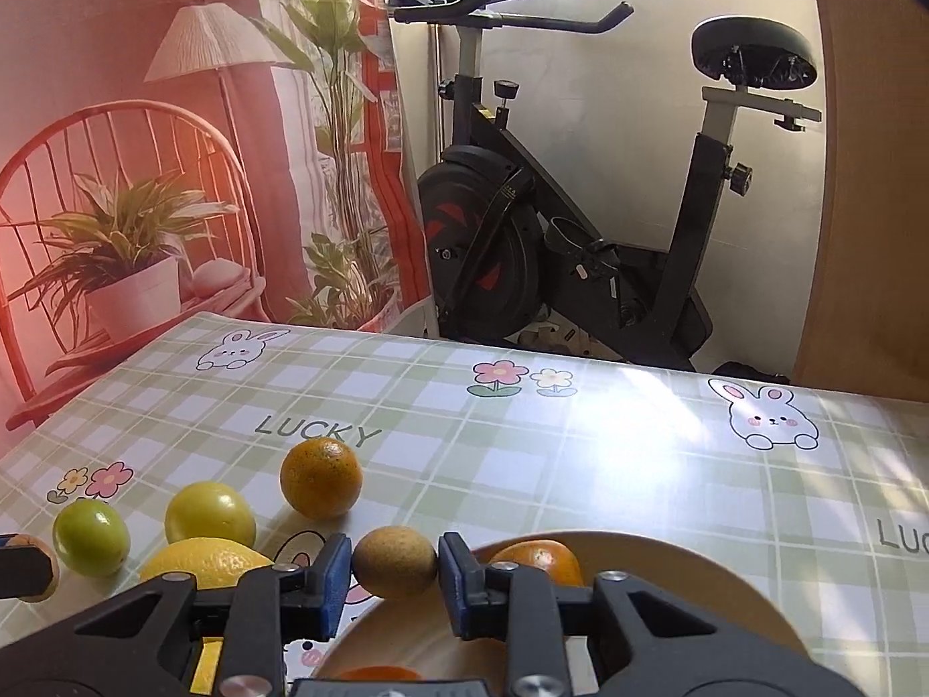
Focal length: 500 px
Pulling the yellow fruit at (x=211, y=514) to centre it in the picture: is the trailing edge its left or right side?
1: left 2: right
1: left
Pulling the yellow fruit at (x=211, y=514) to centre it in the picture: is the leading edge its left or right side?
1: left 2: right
2: right
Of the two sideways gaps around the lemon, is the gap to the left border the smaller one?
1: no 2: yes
2: yes
